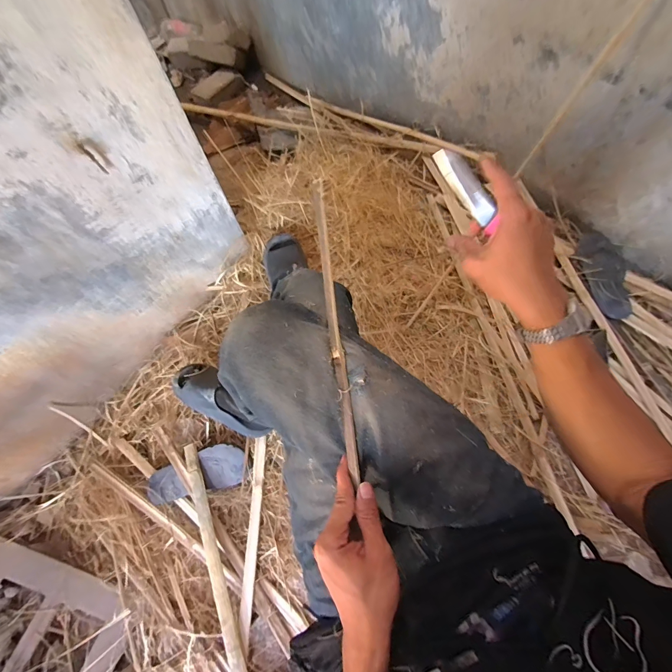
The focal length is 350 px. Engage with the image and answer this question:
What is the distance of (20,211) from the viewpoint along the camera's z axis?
0.537m

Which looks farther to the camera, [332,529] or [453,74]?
[453,74]

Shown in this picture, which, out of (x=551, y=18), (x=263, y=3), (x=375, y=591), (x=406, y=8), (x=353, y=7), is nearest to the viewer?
(x=375, y=591)

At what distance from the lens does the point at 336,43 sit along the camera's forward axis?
1126 millimetres

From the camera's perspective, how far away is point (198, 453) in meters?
0.846

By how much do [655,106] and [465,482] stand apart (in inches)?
34.82

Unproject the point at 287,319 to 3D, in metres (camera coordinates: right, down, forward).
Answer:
(-0.051, -0.018, 0.363)

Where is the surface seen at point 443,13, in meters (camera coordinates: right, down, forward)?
(0.268, -0.805, 0.864)

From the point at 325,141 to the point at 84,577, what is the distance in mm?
1333

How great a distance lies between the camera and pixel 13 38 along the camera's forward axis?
16.90 inches

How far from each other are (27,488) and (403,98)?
59.57 inches

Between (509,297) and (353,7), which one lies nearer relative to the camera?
(509,297)

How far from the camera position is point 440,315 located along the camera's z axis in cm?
93.0

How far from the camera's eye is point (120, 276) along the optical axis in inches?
29.20

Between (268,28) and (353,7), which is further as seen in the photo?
(268,28)

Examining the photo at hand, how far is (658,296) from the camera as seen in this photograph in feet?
2.972

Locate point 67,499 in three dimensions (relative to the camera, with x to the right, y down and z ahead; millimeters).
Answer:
(-671, 410, 865)

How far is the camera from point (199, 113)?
129.9cm

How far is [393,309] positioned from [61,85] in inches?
30.81

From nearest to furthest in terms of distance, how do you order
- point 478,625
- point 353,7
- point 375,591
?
point 375,591 → point 478,625 → point 353,7

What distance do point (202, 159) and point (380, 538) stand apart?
2.441ft

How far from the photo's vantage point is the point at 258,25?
1.296 m

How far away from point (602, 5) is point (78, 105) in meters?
0.956
